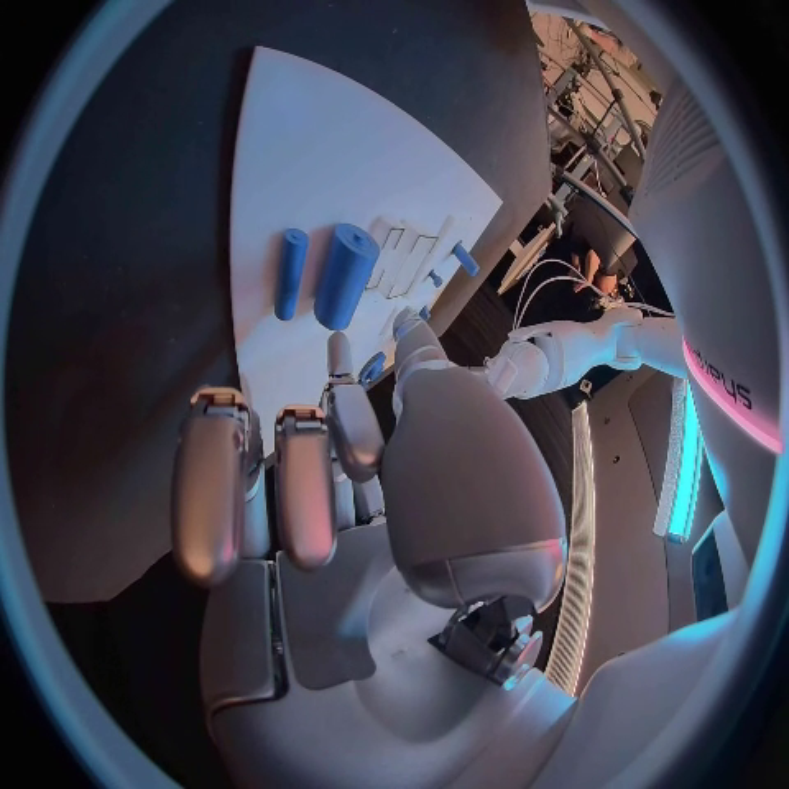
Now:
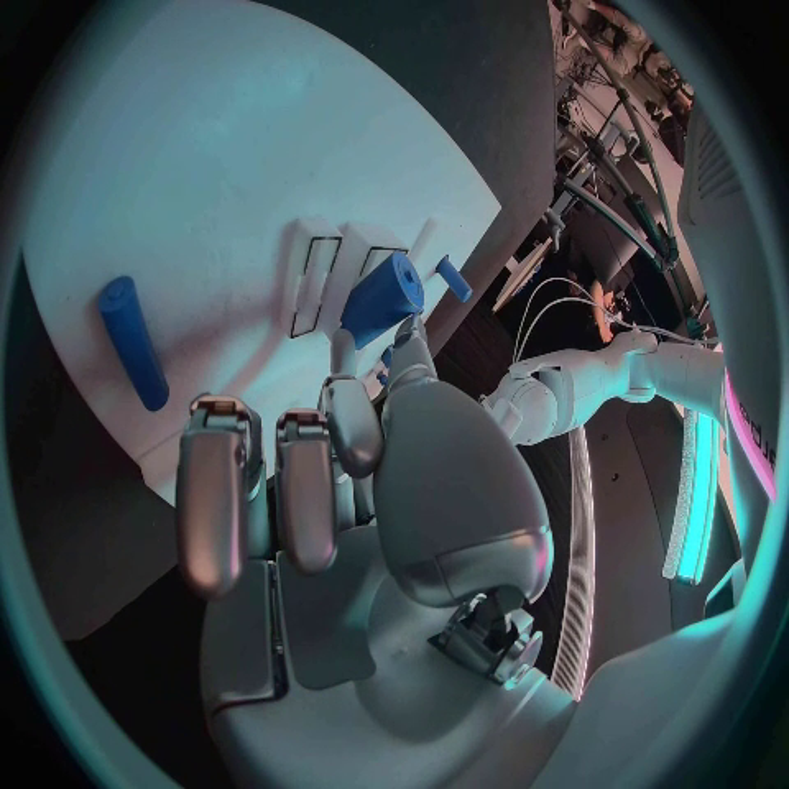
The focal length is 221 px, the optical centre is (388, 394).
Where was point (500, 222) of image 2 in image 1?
[502, 213]
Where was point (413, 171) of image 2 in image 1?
[443, 187]
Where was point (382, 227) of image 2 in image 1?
[421, 222]
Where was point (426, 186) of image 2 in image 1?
[449, 195]
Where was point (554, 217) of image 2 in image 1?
[557, 204]
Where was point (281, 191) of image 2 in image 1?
[377, 199]
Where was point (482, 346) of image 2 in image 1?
[488, 327]
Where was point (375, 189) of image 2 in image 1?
[421, 199]
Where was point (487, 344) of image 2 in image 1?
[492, 325]
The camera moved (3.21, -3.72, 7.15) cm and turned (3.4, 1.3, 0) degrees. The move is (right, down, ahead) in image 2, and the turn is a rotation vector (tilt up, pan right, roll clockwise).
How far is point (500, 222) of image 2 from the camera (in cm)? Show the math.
Same point in image 1: (502, 213)
Lens distortion: too large to triangulate
Estimated depth ≈ 28.2 cm
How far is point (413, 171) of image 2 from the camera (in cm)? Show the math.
Same point in image 1: (443, 187)
Lens distortion: too large to triangulate
Estimated depth ≈ 10.8 cm
